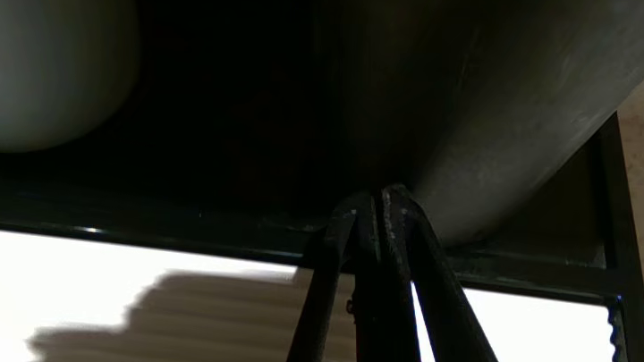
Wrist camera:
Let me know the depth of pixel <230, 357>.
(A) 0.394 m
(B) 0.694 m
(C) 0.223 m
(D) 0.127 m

D

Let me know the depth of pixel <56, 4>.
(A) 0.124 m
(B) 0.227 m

A

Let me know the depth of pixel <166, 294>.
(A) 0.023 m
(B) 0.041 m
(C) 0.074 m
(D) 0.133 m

D

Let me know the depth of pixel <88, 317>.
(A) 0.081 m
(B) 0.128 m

B

